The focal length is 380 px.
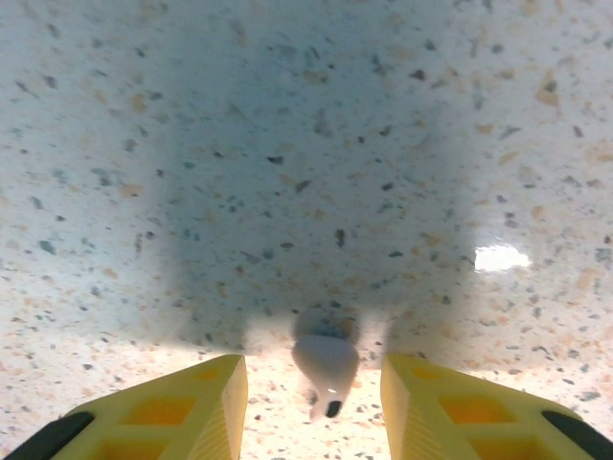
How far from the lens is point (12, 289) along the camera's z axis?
10.0 cm

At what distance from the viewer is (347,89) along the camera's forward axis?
0.228 feet

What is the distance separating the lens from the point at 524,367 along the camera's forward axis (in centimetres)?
9.3

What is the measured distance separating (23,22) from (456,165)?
8.7 cm

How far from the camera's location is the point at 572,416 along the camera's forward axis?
6.2 cm

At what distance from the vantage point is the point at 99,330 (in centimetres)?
10.3

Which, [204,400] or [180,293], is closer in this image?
[204,400]

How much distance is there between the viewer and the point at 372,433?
0.11 metres

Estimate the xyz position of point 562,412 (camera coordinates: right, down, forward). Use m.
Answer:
(0.043, 0.030, 0.063)

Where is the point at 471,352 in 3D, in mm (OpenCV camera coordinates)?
(41, 29, 93)

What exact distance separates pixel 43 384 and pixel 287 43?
0.12 m

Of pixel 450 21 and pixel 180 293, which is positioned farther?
pixel 180 293

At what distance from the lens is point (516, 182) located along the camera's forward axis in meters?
0.07

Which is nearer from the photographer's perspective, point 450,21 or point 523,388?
point 450,21

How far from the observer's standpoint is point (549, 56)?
2.50 inches

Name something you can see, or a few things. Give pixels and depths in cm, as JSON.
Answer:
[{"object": "pale earbud", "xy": [326, 364], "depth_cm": 8.7}]

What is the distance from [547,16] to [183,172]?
0.238 feet

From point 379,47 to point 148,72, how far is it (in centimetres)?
4.4
